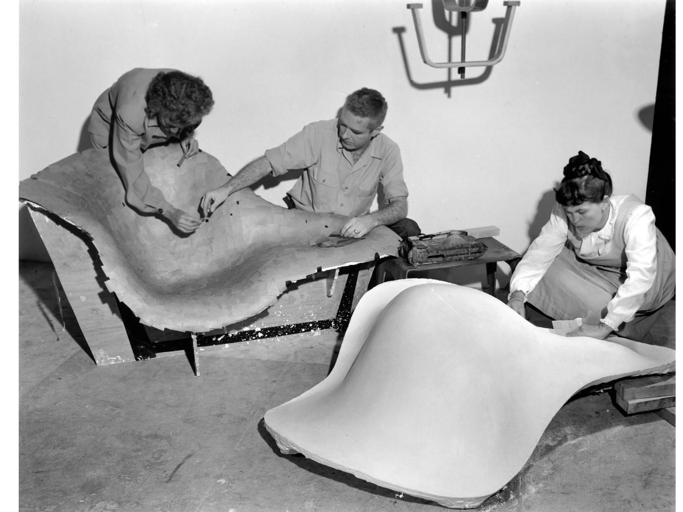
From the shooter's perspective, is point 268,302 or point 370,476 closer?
point 370,476

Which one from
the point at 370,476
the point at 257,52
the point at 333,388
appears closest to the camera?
the point at 370,476

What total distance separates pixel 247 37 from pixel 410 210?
138 centimetres

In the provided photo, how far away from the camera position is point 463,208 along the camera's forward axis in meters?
4.11

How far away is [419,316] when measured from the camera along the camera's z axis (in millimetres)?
2421

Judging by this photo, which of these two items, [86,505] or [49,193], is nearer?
[86,505]

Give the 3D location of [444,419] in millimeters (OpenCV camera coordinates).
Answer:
(342, 544, 2239)

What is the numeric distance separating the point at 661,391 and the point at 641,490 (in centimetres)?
56

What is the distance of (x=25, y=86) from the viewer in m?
4.04

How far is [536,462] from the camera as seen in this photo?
256 centimetres

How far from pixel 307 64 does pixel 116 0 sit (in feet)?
3.68

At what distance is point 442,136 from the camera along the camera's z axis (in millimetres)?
3936

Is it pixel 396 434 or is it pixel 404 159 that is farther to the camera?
pixel 404 159

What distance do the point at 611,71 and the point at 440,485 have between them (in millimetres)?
2743

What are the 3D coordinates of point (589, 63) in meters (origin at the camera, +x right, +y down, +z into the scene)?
(1.40, -1.09, 3.81)

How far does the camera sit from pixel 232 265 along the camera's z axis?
355 cm

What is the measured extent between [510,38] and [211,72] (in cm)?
169

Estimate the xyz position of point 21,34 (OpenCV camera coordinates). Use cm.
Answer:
(-186, -128, 393)

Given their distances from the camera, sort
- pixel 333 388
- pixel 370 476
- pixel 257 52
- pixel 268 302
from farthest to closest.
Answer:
pixel 257 52, pixel 268 302, pixel 333 388, pixel 370 476

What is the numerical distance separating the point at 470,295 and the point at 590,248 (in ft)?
2.99

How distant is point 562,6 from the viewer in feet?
12.1

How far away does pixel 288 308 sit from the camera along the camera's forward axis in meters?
3.58

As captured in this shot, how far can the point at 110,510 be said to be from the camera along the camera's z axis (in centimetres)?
236
